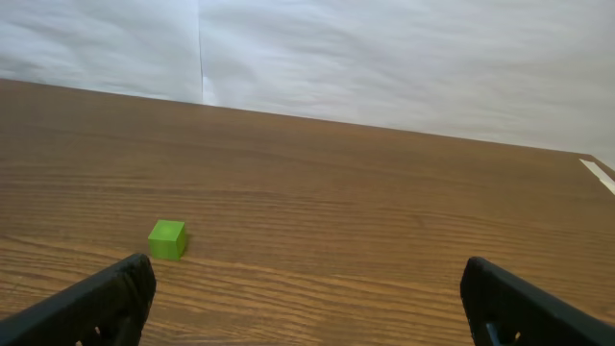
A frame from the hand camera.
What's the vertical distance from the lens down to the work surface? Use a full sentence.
The camera is 25 centimeters above the work surface.
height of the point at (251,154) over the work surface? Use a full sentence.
The point at (251,154) is 0 centimeters above the work surface.
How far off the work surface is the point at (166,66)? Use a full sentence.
Relative to the work surface, the height of the point at (166,66) is 7 centimeters.
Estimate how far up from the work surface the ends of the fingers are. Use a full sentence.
To bring its tips level with the work surface, the hand must descend 17 centimeters.
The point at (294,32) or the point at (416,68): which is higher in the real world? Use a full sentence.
Of the point at (294,32) and the point at (416,68), the point at (294,32) is higher.
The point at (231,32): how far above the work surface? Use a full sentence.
Measured up from the work surface, the point at (231,32) is at 14 centimeters.
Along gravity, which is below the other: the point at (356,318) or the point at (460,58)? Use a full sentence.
Of the point at (356,318) and the point at (460,58), the point at (356,318) is lower.
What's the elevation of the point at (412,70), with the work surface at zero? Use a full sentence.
The point at (412,70) is 12 centimeters above the work surface.
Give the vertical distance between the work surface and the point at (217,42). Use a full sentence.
Relative to the work surface, the height of the point at (217,42) is 12 centimeters.
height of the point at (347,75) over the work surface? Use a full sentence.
Relative to the work surface, the height of the point at (347,75) is 9 centimeters.
